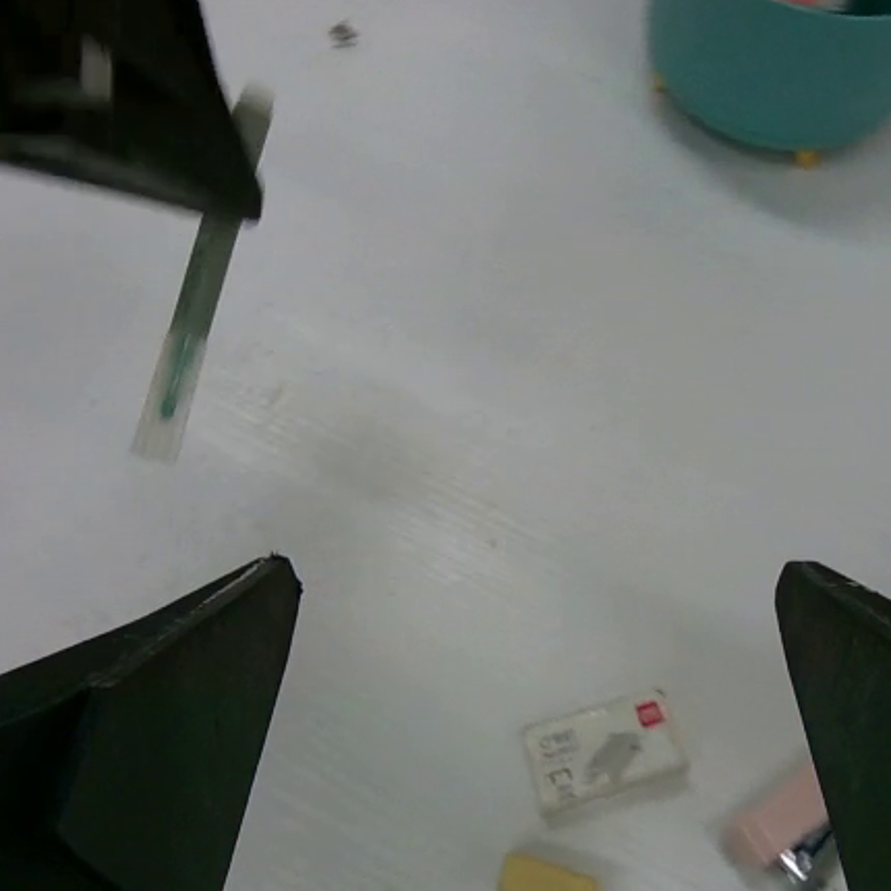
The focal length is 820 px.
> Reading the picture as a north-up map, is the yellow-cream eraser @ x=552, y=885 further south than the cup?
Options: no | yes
yes
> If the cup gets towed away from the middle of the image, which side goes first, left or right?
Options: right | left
right
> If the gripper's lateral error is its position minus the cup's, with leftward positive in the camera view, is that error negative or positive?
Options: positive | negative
positive
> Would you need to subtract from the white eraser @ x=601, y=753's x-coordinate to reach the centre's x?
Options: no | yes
yes
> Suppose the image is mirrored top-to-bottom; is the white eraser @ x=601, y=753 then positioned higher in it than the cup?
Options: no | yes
yes
